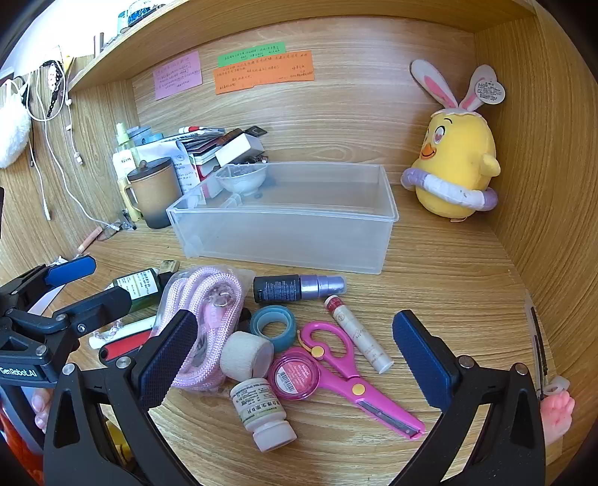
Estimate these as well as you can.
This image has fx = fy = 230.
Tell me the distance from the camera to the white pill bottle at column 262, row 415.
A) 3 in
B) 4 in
B
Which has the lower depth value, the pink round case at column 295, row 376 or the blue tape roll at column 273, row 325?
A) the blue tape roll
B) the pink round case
B
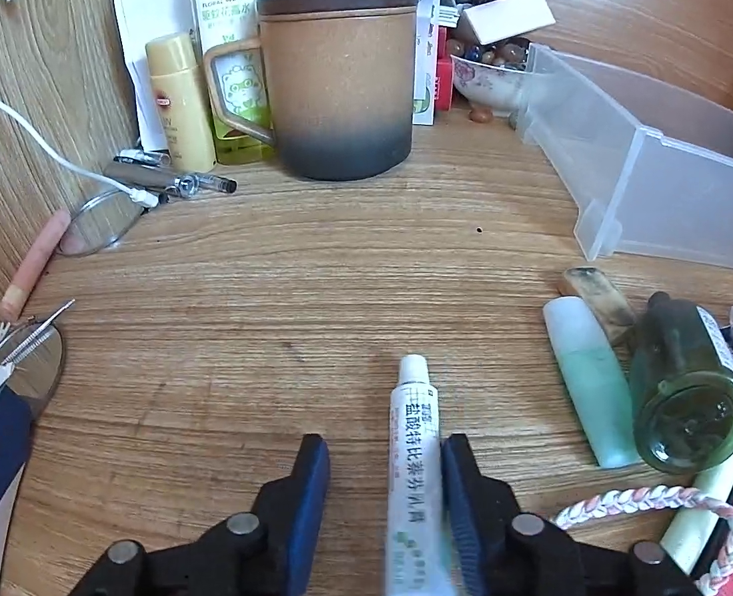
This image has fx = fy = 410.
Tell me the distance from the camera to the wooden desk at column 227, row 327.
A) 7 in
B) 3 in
A
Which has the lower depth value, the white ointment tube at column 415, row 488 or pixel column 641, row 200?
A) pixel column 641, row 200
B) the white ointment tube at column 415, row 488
B
